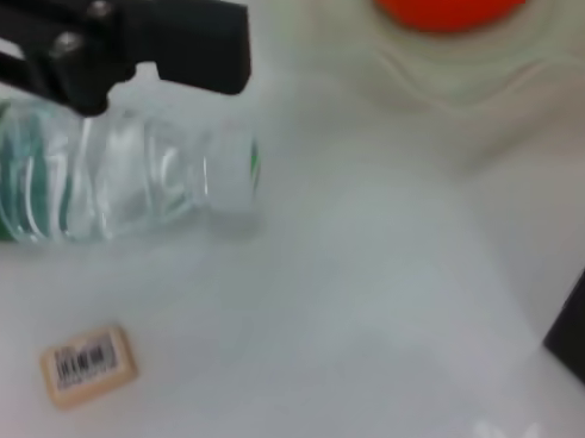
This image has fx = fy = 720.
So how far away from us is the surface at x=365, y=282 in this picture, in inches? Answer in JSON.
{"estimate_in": 11.8}
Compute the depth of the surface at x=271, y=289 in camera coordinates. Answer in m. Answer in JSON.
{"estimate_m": 0.304}
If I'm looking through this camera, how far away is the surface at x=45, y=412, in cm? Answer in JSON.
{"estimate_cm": 28.7}
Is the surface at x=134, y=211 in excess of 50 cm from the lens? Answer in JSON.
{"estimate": false}
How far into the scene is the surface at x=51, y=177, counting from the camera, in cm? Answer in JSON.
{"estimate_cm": 28.4}
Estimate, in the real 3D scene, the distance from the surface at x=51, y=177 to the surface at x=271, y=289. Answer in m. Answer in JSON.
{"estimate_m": 0.098}
